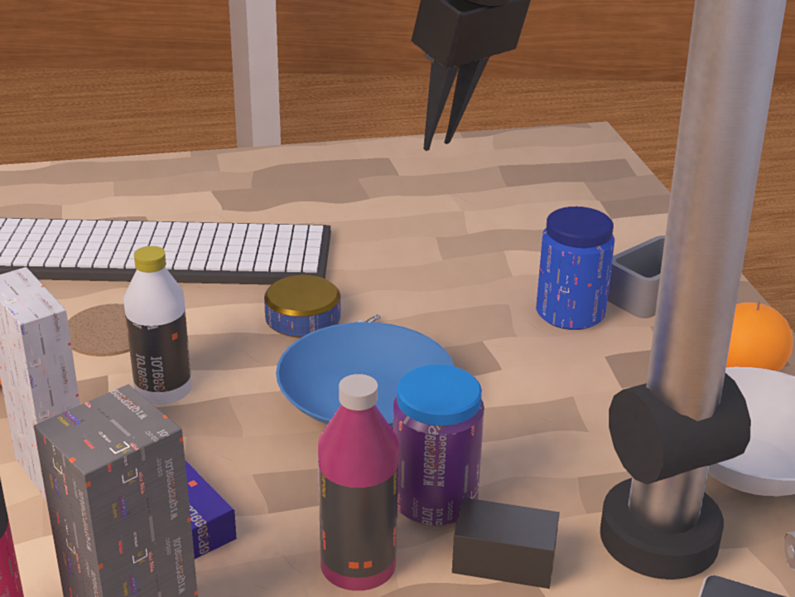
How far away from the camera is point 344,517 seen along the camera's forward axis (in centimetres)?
97.9

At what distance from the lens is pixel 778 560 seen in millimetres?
1059

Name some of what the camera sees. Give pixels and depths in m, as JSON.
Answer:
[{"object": "jar", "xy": [575, 268], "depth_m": 1.318}, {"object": "bottle", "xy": [358, 490], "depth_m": 0.962}]

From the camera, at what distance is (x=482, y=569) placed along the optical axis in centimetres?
102.9

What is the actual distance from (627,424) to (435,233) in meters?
0.60

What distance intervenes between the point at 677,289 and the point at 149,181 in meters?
0.94

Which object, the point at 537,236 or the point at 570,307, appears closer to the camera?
the point at 570,307

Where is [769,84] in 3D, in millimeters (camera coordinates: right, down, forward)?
(258, -148, 845)

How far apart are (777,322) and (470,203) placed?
19.56 inches

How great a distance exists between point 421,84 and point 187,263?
2985mm

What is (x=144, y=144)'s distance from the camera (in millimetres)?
3856

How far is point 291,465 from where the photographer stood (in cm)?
115.7

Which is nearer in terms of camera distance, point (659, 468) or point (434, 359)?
point (659, 468)

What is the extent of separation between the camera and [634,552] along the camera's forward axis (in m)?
1.03

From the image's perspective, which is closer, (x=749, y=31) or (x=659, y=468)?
(x=749, y=31)

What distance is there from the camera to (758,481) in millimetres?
1075

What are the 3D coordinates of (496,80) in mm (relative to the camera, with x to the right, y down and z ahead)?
(354, -779, 4369)

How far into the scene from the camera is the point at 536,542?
101.0cm
